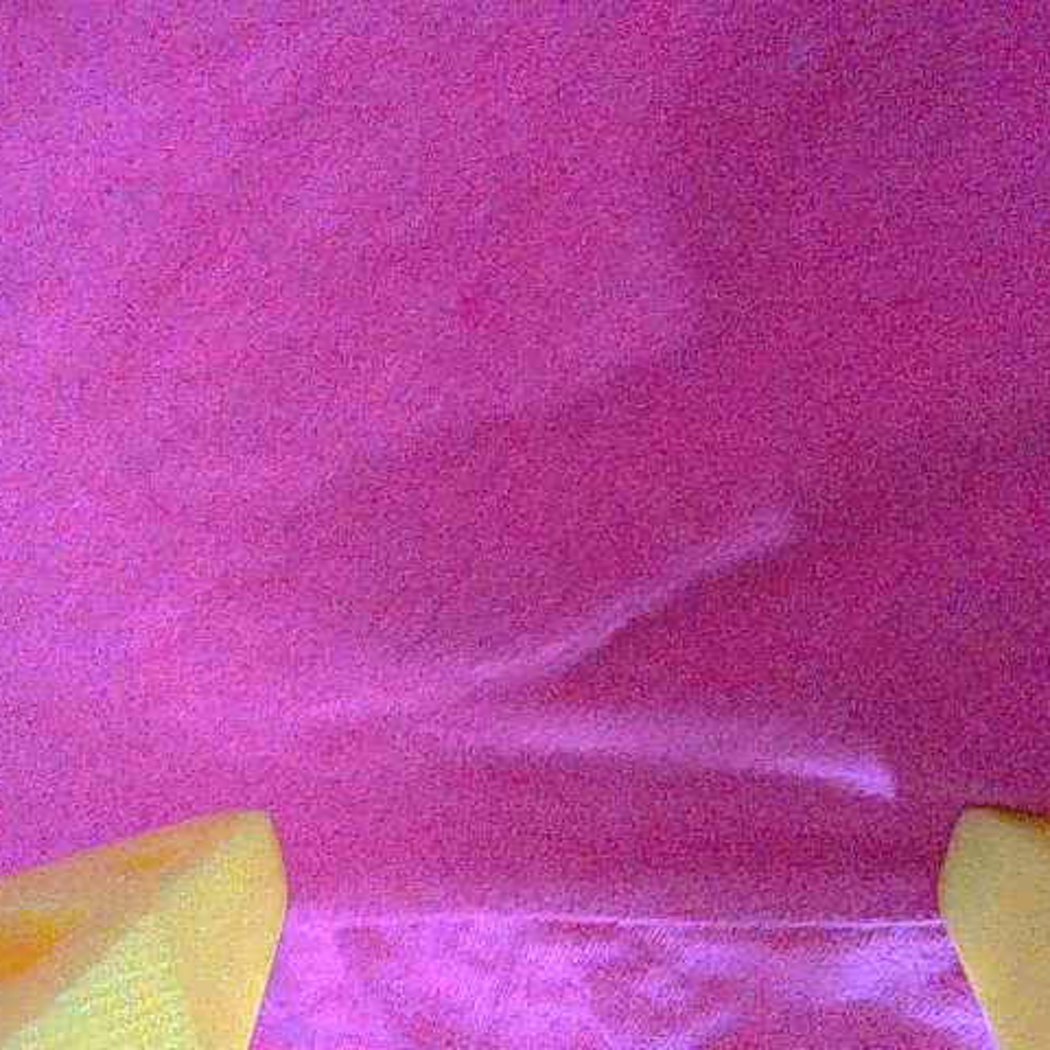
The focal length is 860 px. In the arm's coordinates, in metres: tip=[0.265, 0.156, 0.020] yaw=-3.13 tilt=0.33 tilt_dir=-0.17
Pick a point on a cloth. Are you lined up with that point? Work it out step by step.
Cloth: pixel (615, 438)
Spot straight below the gripper: (647, 786)
Offset right in the picture ≈ -0.004 m
Offset up in the picture ≈ 0.043 m
Picture right, in the arm's axes = (cos(yaw), sin(yaw)) = (cos(-3.13), sin(-3.13)) = (-1.000, -0.012)
Picture up, in the arm's axes = (-sin(yaw), cos(yaw)) = (0.012, -1.000)
Move = offset right · picture right + offset up · picture up = -0.004 · (-1.000, -0.012) + 0.043 · (0.012, -1.000) = (0.005, -0.043) m
New position = tip + move = (0.265, 0.156) + (0.005, -0.043) = (0.270, 0.113) m
Distance to move = √(0.005² + (-0.043)²) = 0.043 m
Lined up (within 0.02 m)? 0.043 ≥ 0.02, so no
